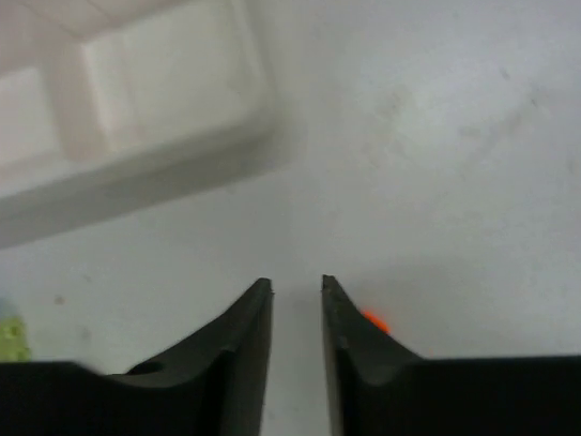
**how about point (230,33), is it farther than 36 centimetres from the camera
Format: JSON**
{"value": false}

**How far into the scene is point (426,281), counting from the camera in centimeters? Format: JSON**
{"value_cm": 20.6}

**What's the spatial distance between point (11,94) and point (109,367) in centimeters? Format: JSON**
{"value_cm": 17.0}

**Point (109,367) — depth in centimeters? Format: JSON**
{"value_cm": 25.3}

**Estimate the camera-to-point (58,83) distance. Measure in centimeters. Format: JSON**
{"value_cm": 24.5}

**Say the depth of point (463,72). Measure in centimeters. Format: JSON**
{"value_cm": 19.8}

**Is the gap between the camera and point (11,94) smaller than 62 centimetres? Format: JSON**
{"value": true}

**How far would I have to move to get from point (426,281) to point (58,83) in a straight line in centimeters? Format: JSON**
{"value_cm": 22.9}

